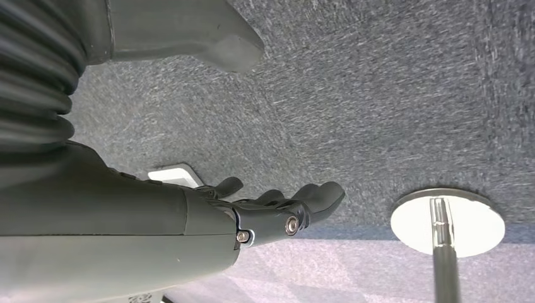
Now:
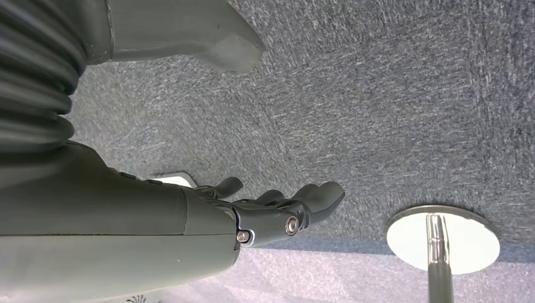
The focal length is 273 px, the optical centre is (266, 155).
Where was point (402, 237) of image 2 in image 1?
[406, 221]
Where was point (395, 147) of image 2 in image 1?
[399, 130]
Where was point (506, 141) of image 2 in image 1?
[512, 119]
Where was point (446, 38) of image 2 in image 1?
[451, 13]
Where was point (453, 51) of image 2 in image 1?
[458, 27]
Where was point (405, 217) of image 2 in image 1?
[409, 201]
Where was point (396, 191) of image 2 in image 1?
[399, 175]
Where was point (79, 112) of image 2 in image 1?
[76, 106]
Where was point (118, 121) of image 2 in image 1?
[116, 114]
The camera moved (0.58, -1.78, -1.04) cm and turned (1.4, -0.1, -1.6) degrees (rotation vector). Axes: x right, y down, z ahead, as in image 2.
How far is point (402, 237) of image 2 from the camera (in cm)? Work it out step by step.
In image 1: (406, 221)
Lens distortion: small
Corrected for the turn = (406, 221) rotated by (-1.4, 0.1, 1.6) degrees = (405, 232)
Shift in y = 232 − 237 = -5 px, too small to triangulate
Estimated depth ≈ 87.6 cm
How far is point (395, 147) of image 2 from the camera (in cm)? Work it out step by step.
In image 1: (399, 130)
Lens distortion: small
Corrected for the turn = (399, 130) rotated by (-1.4, 0.1, 1.6) degrees = (400, 140)
Shift in y = 140 − 147 = -7 px, too small to triangulate
Estimated depth ≈ 72.6 cm
